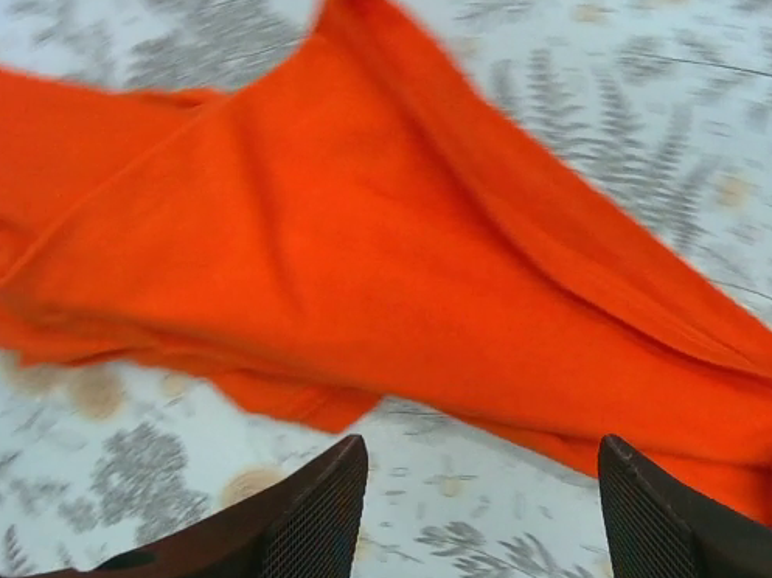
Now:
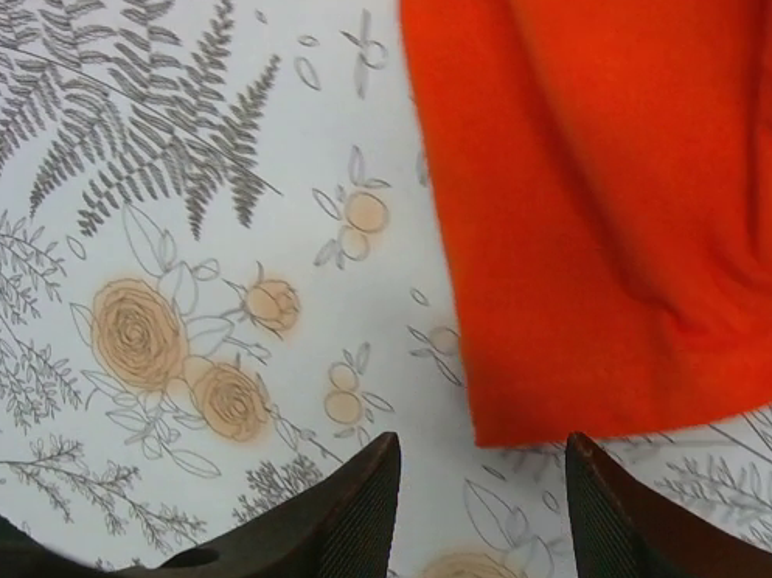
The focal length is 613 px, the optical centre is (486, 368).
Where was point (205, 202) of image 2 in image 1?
hidden
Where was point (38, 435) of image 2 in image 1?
out of view
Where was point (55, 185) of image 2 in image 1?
out of view
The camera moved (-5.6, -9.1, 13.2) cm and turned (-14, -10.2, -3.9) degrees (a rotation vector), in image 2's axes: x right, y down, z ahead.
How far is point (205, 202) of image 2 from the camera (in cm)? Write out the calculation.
In image 1: hidden, so can't triangulate
Depth by eye: about 18.8 cm
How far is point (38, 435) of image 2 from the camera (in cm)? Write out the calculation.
In image 1: out of view, so can't triangulate
Depth by eye: about 23.4 cm
